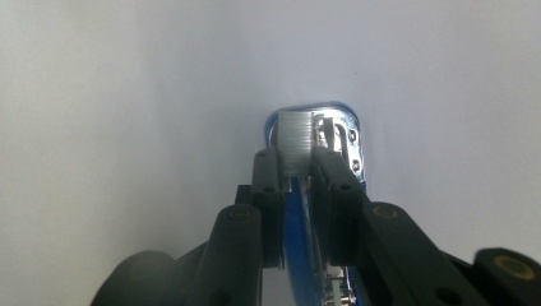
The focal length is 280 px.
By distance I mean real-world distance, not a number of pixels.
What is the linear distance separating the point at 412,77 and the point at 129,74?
0.18m

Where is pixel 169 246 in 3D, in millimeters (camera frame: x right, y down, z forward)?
(-69, 64, 188)

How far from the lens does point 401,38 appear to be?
168 millimetres

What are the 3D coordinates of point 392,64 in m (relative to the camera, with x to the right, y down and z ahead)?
(0.075, -0.054, 0.170)

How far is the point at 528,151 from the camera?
0.17 m

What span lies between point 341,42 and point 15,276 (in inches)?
10.72

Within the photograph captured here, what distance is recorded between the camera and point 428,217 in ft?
0.58

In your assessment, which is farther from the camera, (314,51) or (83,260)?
(83,260)

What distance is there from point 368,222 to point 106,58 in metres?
0.19

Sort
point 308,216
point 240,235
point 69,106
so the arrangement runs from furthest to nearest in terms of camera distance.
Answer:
1. point 69,106
2. point 308,216
3. point 240,235

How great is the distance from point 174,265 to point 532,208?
0.22 metres

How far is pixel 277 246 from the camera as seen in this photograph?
2.92 inches

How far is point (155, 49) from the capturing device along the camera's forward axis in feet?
0.57

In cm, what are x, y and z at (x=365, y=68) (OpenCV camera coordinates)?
(5.9, -5.2, 17.1)

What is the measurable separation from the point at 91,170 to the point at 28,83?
69 mm

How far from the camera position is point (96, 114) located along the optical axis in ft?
0.59

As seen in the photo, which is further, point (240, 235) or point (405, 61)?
point (405, 61)

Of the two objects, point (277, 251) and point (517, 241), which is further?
point (517, 241)

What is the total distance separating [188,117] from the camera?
179 mm

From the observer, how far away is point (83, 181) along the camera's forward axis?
0.609 ft

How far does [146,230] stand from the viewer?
0.614ft

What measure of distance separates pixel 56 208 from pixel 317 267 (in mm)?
178

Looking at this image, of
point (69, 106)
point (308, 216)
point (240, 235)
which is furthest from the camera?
point (69, 106)
